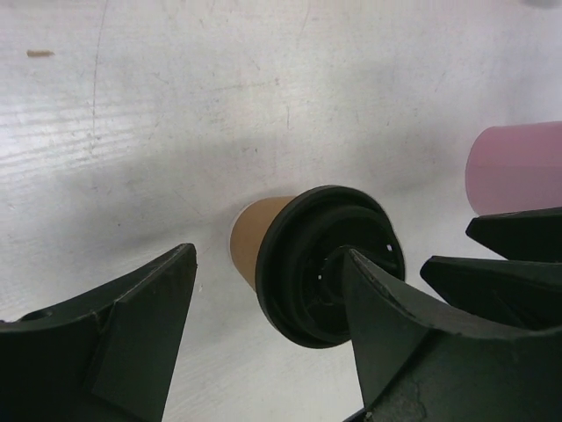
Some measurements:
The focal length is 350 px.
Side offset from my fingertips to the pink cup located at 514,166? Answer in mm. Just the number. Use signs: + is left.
-229
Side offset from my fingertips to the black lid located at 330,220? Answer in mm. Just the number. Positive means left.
-30
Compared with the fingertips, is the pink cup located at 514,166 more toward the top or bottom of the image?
top
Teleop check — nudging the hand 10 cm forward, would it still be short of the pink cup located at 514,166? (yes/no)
yes
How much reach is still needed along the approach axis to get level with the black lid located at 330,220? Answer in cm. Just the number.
2.3
